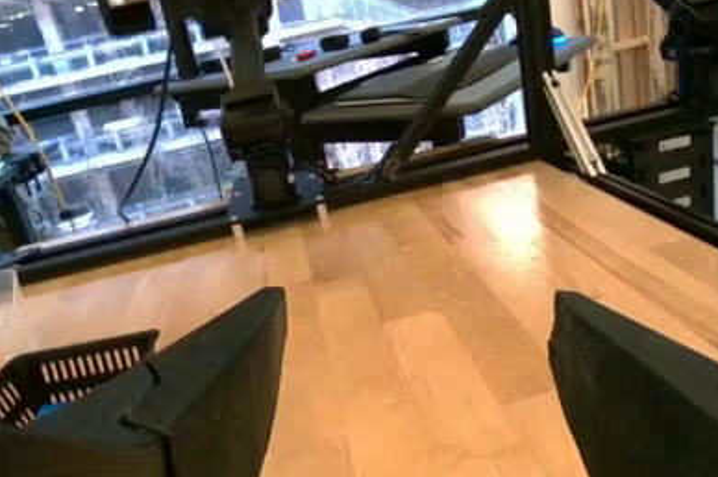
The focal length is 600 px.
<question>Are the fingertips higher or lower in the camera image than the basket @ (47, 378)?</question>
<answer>higher</answer>
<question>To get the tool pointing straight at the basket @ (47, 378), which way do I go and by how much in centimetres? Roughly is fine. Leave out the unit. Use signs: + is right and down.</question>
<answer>-24, 21</answer>
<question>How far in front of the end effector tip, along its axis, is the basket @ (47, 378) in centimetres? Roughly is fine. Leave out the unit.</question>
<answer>27</answer>
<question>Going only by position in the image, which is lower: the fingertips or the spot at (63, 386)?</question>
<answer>the spot at (63, 386)</answer>
